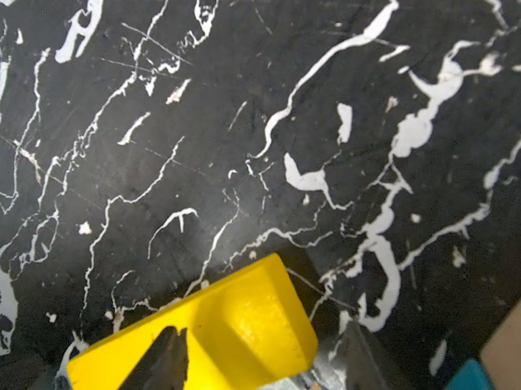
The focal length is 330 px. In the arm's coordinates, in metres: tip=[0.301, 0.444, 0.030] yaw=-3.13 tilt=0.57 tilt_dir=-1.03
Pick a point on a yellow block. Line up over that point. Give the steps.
Yellow block: at (251, 335)
Where the gripper would land: (268, 342)
Offset right in the picture ≈ -0.004 m
Offset up in the picture ≈ 0.002 m
Picture right, in the arm's axes = (cos(yaw), sin(yaw)) = (cos(-3.13), sin(-3.13)) = (-1.000, -0.012)
Picture up, in the arm's axes = (-sin(yaw), cos(yaw)) = (0.012, -1.000)
Move = offset right × picture right + offset up × picture up = -0.004 × (-1.000, -0.012) + 0.002 × (0.012, -1.000) = (0.004, -0.002) m
New position = tip + move = (0.301, 0.444) + (0.004, -0.002) = (0.305, 0.442) m
Distance to move = √(0.004² + (-0.002)²) = 0.004 m
Lined up before the move (within 0.02 m)? 0.004 < 0.02, so yes
